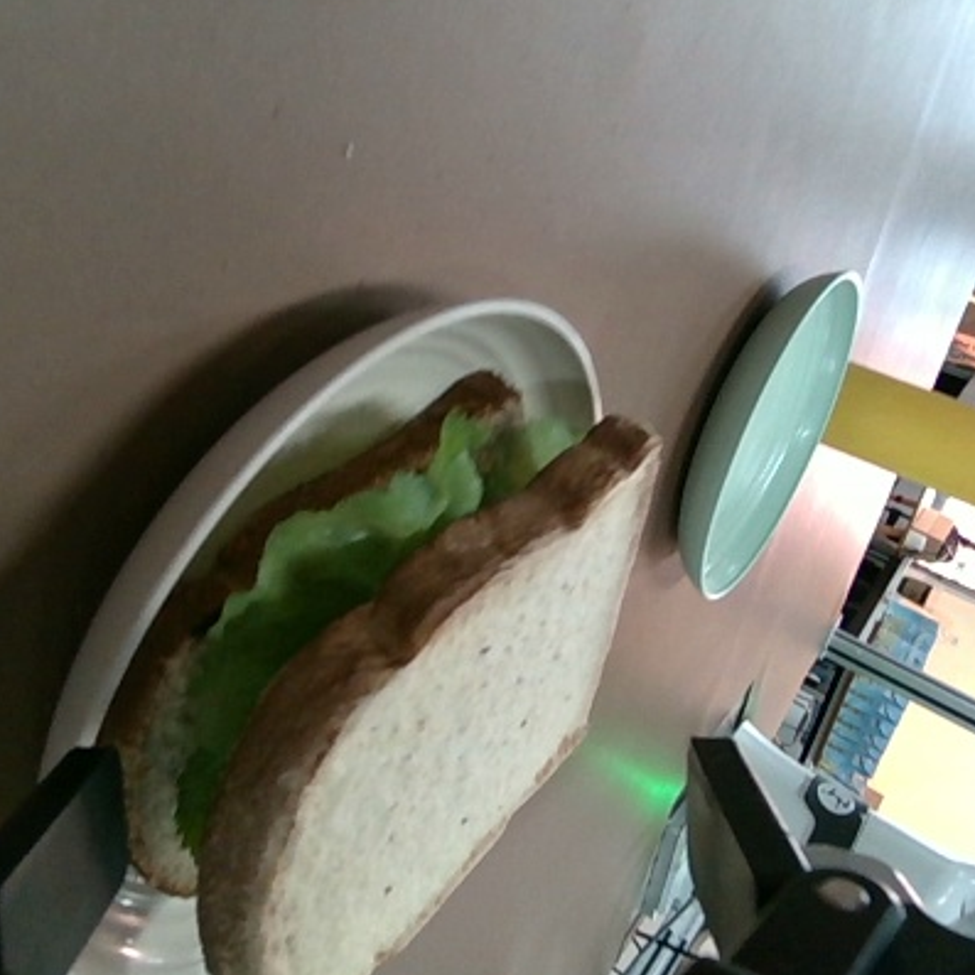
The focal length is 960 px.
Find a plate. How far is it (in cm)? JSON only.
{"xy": [745, 509], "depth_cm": 60.3}
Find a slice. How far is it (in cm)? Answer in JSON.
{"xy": [401, 738], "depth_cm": 18.5}
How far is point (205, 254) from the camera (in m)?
0.181
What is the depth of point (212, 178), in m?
0.176
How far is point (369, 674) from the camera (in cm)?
17.3
